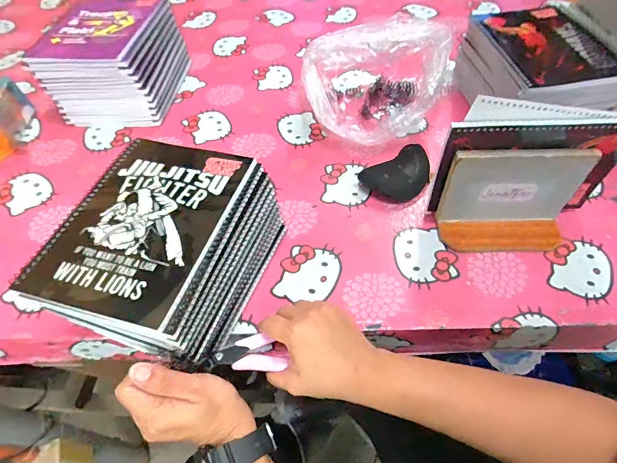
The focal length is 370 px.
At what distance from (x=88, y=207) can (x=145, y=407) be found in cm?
20.0

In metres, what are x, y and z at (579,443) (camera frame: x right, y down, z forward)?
(0.216, 0.168, 0.279)

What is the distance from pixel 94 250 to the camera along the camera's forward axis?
1.151 feet

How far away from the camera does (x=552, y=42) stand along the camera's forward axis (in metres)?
0.501

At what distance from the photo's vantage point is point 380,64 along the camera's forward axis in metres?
0.585

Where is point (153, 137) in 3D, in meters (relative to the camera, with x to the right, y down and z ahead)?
(-0.249, -0.153, 0.620)

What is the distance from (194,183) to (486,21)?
1.642ft

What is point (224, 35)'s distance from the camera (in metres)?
0.807

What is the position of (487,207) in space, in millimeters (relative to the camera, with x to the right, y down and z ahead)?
(218, -29, 435)

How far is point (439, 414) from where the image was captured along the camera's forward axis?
309 millimetres

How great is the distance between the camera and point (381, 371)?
0.318 m

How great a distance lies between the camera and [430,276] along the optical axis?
16.89 inches

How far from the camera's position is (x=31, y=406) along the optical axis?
0.691 m

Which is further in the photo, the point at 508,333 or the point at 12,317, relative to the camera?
the point at 12,317

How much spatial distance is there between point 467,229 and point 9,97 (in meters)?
0.728

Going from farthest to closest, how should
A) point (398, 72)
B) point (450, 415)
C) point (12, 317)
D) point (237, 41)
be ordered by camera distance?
point (237, 41), point (398, 72), point (12, 317), point (450, 415)

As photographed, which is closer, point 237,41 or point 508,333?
point 508,333

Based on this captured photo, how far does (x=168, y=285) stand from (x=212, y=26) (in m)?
0.721

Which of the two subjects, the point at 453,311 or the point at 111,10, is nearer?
the point at 453,311

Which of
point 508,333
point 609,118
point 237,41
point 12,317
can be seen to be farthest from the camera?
point 237,41

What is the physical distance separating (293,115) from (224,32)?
0.342m

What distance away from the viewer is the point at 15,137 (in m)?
0.637

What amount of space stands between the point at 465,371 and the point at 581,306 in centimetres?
17.9
